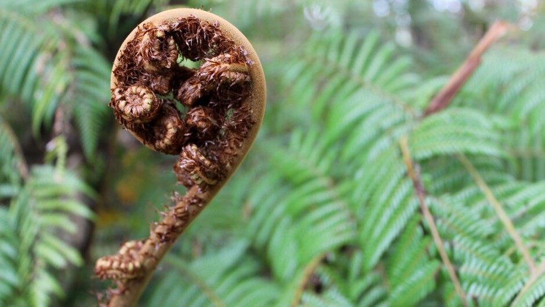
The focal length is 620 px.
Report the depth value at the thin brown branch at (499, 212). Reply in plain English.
That's 89.5 cm.
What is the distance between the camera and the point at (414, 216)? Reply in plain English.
I'd estimate 89.0 cm.
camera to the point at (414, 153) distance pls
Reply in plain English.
It's 99.1 cm away.
